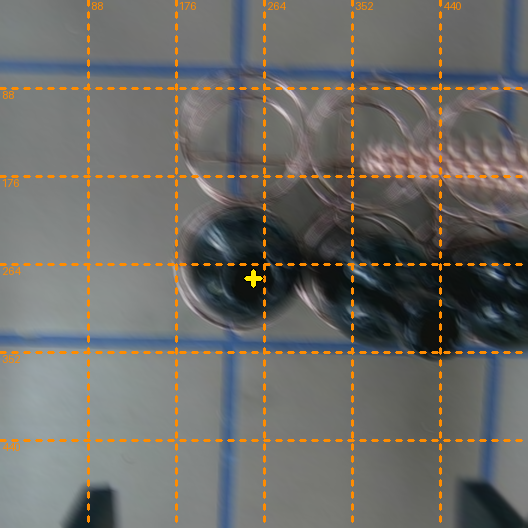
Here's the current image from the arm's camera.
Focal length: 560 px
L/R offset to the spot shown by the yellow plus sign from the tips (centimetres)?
left 0.7 cm

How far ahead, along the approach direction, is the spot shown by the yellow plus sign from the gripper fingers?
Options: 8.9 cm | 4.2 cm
8.9 cm

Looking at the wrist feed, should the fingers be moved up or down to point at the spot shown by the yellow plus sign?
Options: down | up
up

